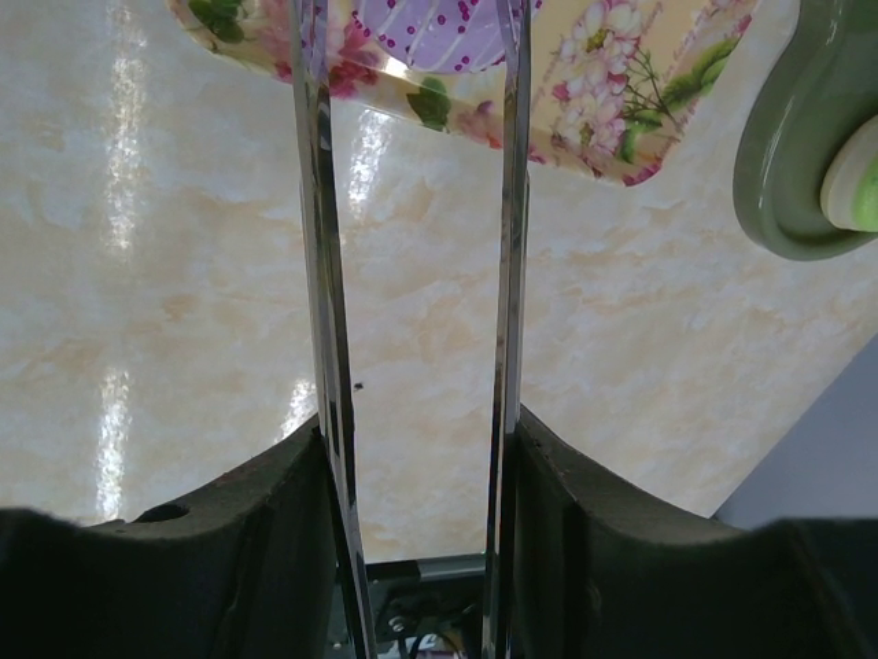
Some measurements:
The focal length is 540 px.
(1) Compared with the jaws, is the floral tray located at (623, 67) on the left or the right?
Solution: From what I can see, right.
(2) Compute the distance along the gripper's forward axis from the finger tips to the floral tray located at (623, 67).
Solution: Something like 15.2 cm.
